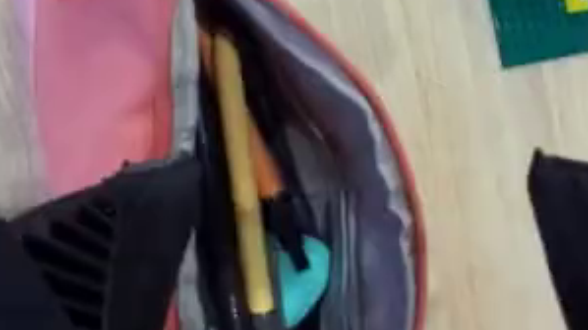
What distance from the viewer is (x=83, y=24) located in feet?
0.804

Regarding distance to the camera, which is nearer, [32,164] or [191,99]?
[191,99]

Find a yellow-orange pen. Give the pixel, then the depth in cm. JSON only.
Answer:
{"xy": [231, 156], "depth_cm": 28.8}

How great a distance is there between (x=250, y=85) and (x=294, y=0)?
0.208ft

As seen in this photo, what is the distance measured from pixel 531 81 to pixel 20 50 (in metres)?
0.257

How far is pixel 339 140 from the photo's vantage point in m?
0.264

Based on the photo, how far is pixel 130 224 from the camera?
156mm

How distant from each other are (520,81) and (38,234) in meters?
0.301

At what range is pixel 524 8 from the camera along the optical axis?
1.257 feet

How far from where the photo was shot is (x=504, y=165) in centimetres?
37.9

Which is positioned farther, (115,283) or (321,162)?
(321,162)

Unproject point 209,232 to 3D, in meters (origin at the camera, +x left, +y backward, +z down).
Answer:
(0.033, -0.289, 0.026)

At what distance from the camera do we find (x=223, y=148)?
291 millimetres

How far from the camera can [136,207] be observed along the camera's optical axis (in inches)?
6.32

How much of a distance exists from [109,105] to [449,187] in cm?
19.0

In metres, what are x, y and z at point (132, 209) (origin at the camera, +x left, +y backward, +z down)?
(0.034, -0.159, 0.009)

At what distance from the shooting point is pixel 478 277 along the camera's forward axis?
371 mm

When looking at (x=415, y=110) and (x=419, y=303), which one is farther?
(x=415, y=110)
